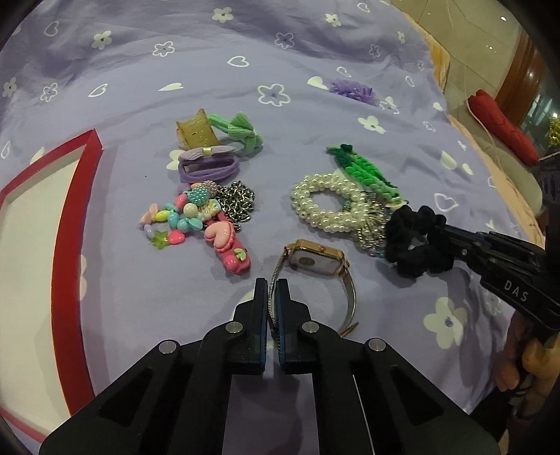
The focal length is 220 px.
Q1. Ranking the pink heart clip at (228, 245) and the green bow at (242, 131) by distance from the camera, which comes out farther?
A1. The green bow

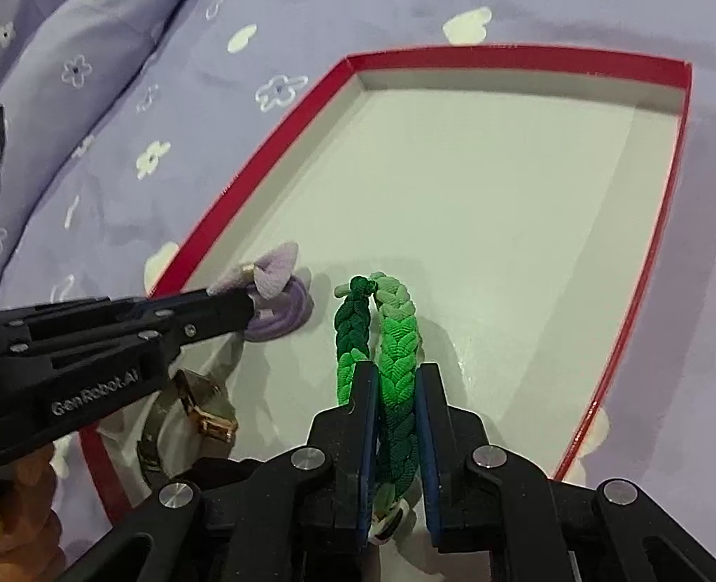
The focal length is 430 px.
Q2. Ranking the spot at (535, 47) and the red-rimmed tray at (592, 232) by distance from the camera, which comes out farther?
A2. The spot at (535, 47)

